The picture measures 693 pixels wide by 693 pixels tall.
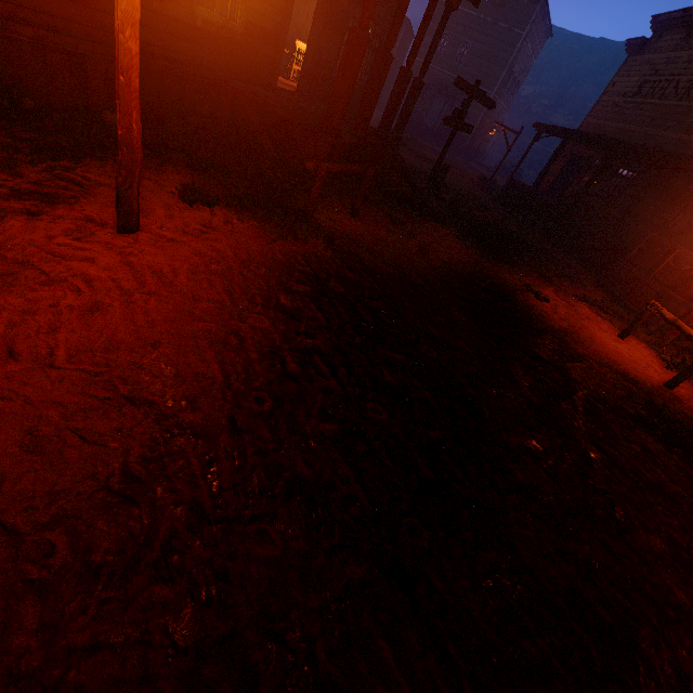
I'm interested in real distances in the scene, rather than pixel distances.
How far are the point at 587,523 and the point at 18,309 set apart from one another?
15.5ft

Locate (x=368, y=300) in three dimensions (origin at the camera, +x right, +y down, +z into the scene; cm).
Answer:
(29, -59, 446)

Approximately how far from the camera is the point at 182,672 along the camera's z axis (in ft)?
4.70

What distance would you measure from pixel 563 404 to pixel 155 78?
845cm

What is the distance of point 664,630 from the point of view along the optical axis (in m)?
2.44

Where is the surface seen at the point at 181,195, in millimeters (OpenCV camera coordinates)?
(-2253, -2060, 4727)

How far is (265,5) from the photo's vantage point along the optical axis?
7348mm

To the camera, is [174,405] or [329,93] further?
[329,93]

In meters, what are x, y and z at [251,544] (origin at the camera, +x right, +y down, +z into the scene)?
(-0.52, 1.08, 1.89)

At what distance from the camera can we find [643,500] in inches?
136

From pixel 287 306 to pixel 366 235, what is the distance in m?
3.23

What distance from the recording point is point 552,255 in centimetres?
1192

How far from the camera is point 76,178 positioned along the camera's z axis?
13.3 feet

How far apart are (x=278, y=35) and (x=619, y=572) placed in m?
11.1

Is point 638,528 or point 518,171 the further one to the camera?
point 518,171

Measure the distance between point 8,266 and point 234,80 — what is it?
23.3ft

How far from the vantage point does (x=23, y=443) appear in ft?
6.02

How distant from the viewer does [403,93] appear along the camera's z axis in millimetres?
9312

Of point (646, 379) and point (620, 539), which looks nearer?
point (620, 539)

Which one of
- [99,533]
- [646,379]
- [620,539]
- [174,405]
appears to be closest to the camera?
[99,533]

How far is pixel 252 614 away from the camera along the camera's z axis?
1651 mm

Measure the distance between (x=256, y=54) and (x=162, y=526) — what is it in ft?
31.8

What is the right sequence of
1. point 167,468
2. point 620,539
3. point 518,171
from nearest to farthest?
1. point 167,468
2. point 620,539
3. point 518,171
